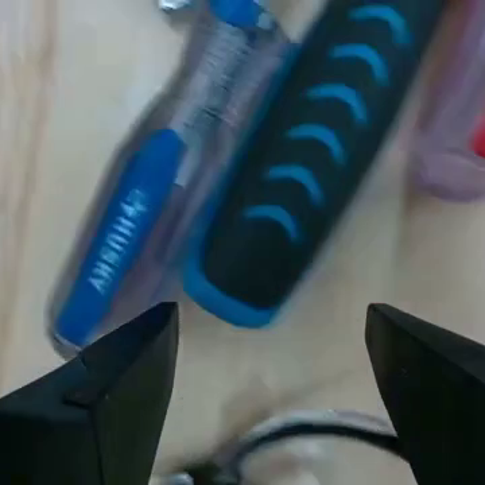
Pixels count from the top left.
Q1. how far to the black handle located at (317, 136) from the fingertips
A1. 46 mm

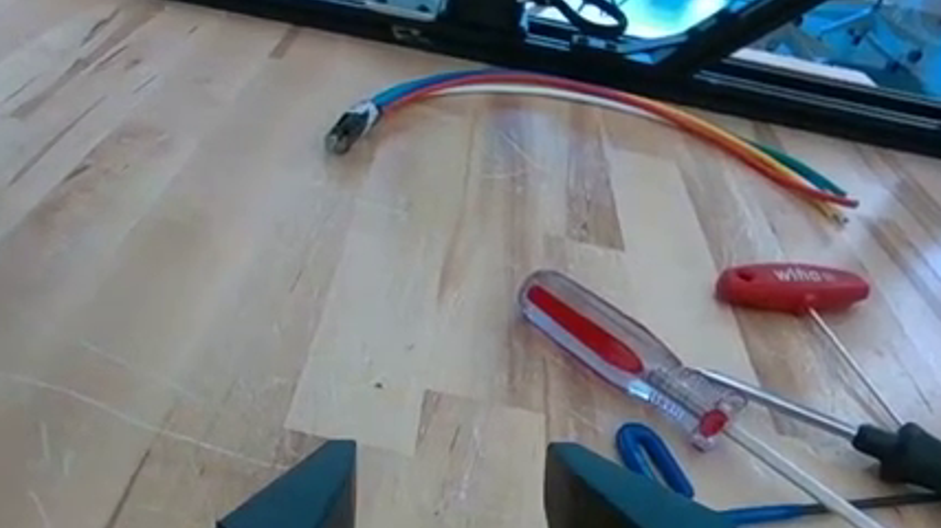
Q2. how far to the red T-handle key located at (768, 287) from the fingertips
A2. 301 mm

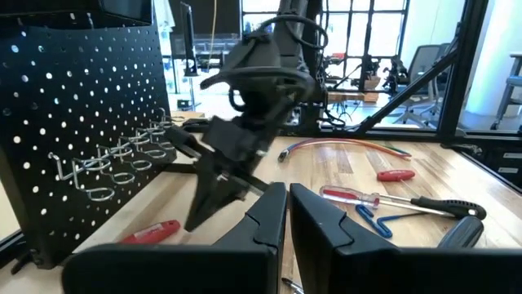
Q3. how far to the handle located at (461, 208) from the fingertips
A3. 419 mm

